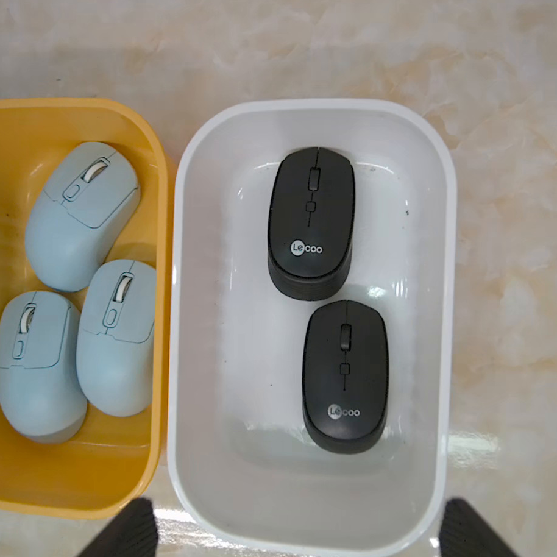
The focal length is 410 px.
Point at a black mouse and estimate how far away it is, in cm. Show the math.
Location: (313, 194)
Endpoints: (268, 220), (352, 226)
Apparent size = sqrt((352 - 268)^2 + (226 - 220)^2) = 84 px
Real size: about 5.7 cm
Depth = focal length * real size / apparent size = 410 * 5.7 / 84 = 27.8 cm
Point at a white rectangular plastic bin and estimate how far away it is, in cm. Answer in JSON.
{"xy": [276, 494], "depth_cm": 28.7}
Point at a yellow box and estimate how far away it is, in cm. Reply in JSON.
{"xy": [8, 141], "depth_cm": 29.1}
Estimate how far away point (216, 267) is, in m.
0.303
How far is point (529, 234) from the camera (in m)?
0.284
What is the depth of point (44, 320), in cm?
29.9
